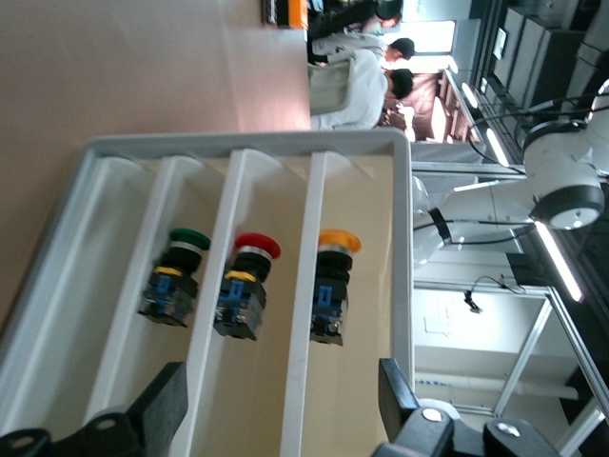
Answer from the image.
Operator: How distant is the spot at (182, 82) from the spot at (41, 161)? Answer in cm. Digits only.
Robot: 25.7
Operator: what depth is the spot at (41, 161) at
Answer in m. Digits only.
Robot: 0.292
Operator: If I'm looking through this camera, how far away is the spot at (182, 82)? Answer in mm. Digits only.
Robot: 498
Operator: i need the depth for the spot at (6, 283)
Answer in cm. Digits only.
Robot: 26.9
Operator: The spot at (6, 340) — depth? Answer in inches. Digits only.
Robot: 10.5
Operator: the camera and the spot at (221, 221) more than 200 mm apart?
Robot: Yes.
